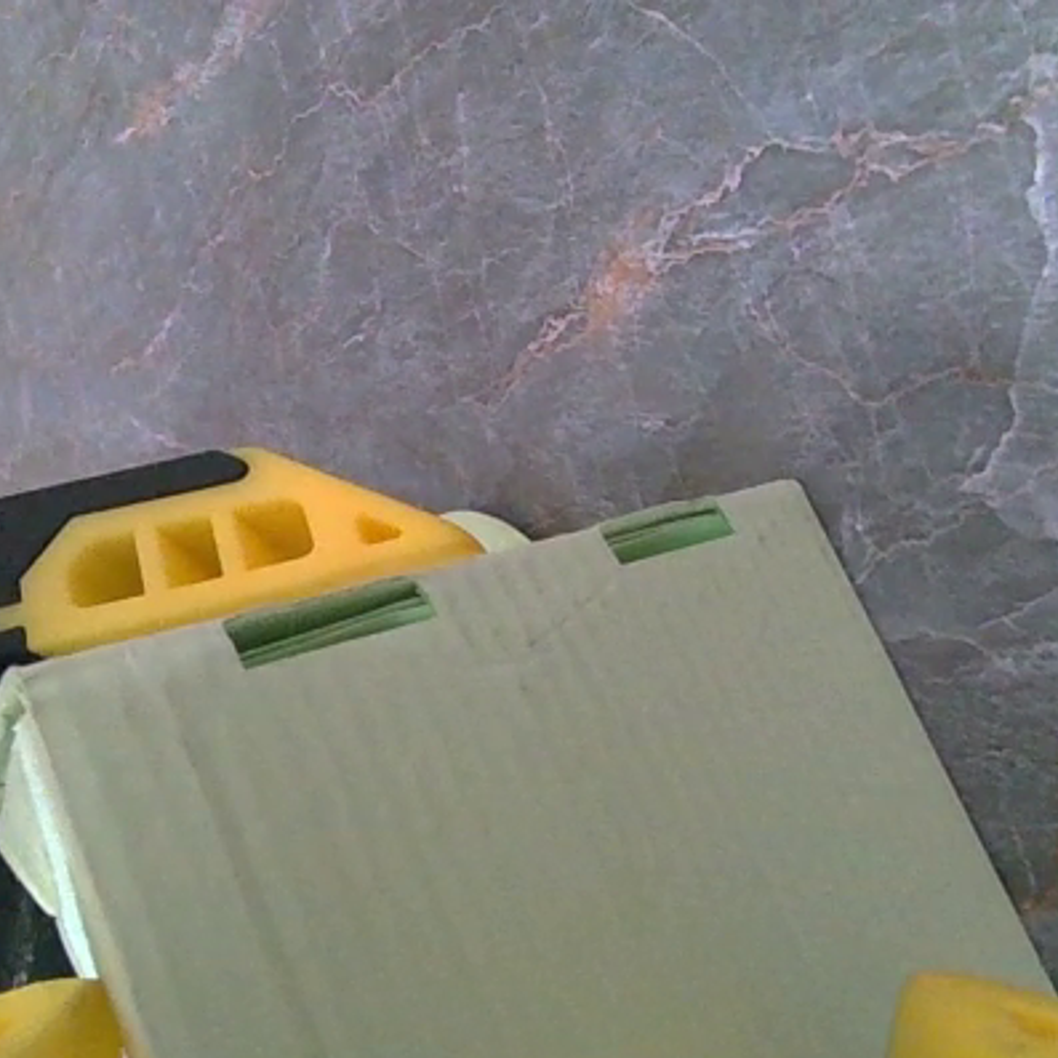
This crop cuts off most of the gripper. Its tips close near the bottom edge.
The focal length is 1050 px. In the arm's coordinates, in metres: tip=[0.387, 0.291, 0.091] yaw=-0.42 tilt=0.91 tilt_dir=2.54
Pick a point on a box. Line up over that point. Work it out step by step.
Box: pixel (510, 886)
Spot straight below the gripper: (534, 1007)
Offset right in the image ≈ -0.008 m
Offset up in the image ≈ 0.007 m
Image right, in the arm's axes = (cos(yaw), sin(yaw)) = (cos(-0.42), sin(-0.42)) = (0.913, -0.408)
Image up, in the arm's axes = (-sin(yaw), cos(yaw)) = (0.408, 0.913)
Move = offset right · image right + offset up · image up = -0.008 · (0.913, -0.408) + 0.007 · (0.408, 0.913) = (-0.004, 0.010) m
Target = tip + move = (0.387, 0.291) + (-0.004, 0.010) = (0.383, 0.301) m
Distance to move = √((-0.004)² + 0.010²) = 0.011 m
Lined up before moving (within 0.02 m)? 0.011 < 0.02, so yes
